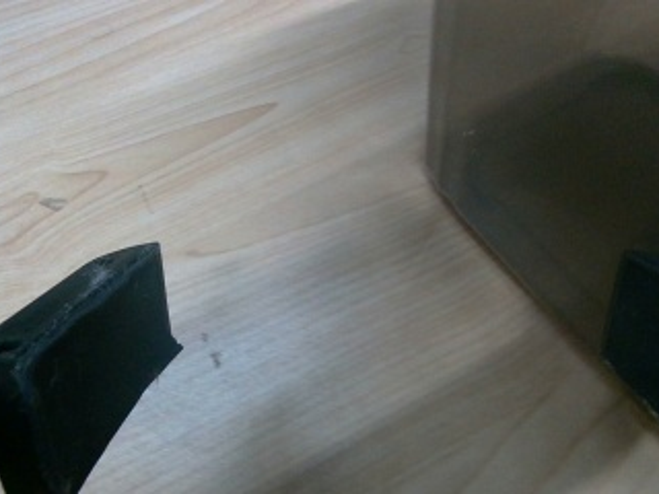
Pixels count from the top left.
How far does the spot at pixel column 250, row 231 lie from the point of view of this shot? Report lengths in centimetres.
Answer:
15.9 centimetres
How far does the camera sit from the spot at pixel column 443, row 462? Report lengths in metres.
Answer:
0.120 metres
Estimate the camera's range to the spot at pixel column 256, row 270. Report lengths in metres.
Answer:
0.152 metres
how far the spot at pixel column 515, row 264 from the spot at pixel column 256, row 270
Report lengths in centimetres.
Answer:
8.6 centimetres
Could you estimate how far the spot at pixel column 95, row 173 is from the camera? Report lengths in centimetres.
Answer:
17.5 centimetres
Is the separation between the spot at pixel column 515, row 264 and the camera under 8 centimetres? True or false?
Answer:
false
